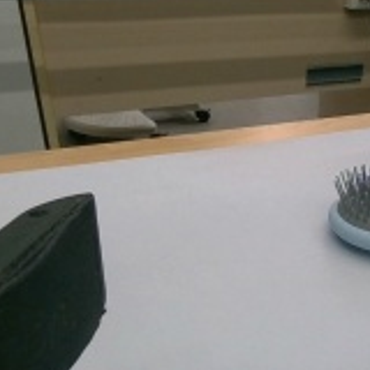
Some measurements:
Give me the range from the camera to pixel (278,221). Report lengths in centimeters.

34.5 centimeters

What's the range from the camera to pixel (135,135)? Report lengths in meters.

2.025 meters

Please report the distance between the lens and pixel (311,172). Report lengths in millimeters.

413 millimeters

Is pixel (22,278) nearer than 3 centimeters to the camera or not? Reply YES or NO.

NO

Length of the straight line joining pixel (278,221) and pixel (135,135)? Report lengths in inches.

67.4 inches

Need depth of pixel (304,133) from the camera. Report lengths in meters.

0.540 meters

